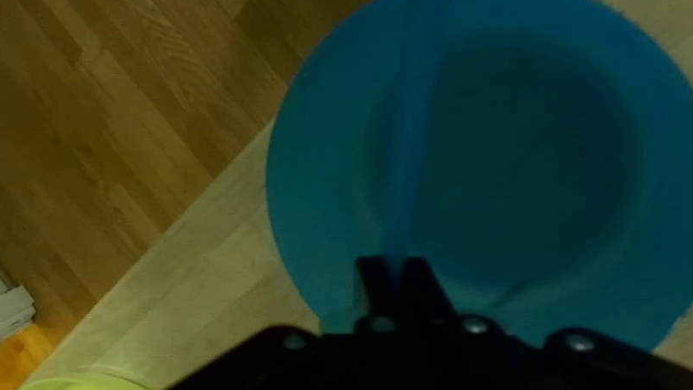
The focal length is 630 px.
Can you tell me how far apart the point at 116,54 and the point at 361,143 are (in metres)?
1.292

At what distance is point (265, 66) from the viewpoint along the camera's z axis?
123.2 centimetres

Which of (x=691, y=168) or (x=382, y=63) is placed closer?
(x=691, y=168)

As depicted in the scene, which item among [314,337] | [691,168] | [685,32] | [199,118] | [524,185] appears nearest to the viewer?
[314,337]

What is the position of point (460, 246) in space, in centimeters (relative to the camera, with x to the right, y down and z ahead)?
(3.9, 1.8, 22.6)

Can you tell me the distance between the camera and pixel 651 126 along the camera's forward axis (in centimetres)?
18.5

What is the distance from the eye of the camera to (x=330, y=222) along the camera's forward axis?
0.209 metres

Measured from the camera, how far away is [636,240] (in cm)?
19.2

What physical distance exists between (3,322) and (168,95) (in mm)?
849

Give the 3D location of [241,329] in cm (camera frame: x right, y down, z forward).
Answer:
(-4.7, 6.0, 27.7)

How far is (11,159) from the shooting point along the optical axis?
62.77 inches

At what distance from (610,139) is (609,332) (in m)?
0.056

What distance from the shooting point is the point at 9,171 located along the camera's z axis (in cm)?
161.0

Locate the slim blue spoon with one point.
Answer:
(417, 94)

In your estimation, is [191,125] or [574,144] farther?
[191,125]

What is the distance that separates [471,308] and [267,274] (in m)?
0.085

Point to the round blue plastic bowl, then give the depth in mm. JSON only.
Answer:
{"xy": [553, 161], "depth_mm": 206}

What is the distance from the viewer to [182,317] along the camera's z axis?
28.9 centimetres

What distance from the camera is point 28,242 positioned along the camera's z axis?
5.453ft
